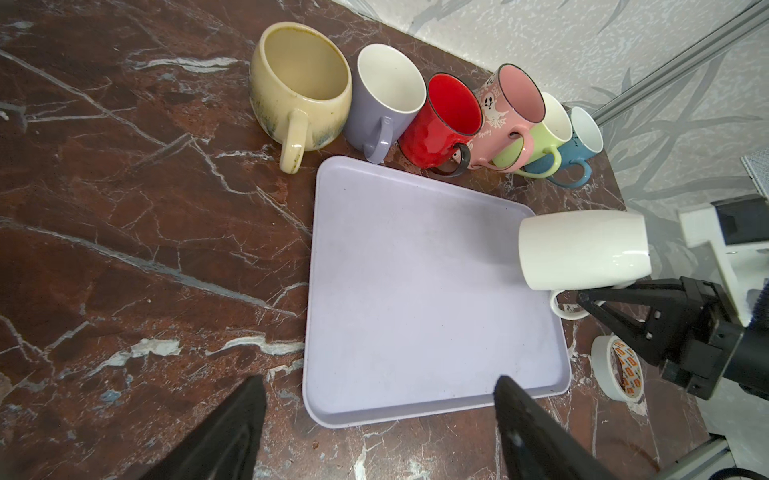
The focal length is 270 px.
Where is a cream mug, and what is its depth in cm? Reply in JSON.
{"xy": [291, 112], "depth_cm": 24.9}
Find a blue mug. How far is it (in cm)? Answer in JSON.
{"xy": [580, 152], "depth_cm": 43.5}
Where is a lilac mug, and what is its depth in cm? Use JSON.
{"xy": [371, 120], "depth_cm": 30.5}
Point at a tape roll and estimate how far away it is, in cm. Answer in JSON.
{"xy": [602, 365], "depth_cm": 42.2}
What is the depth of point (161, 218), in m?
0.24
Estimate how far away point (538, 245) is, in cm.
29.7
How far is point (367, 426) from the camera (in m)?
0.27
